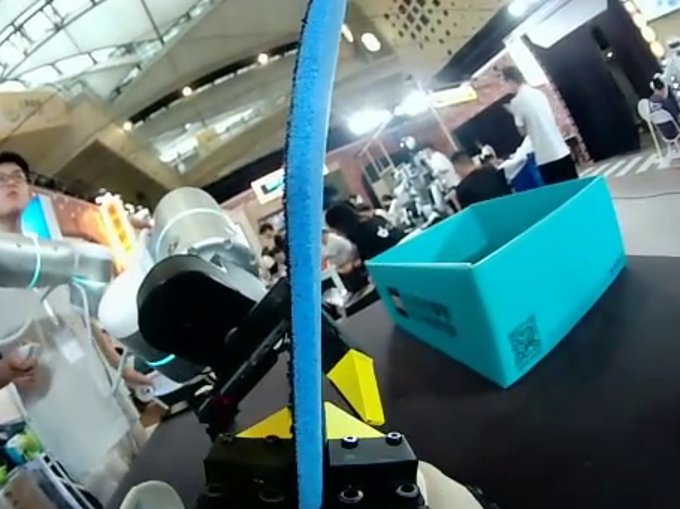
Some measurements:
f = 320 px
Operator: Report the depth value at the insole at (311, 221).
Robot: 2.4 inches.
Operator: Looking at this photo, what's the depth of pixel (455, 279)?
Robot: 11.9 inches.
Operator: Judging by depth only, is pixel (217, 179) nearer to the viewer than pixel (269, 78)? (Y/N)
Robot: N.
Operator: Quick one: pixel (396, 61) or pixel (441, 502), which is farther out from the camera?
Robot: Pixel (396, 61).
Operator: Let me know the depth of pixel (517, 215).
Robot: 21.3 inches.
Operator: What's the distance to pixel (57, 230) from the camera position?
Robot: 40.2 inches.
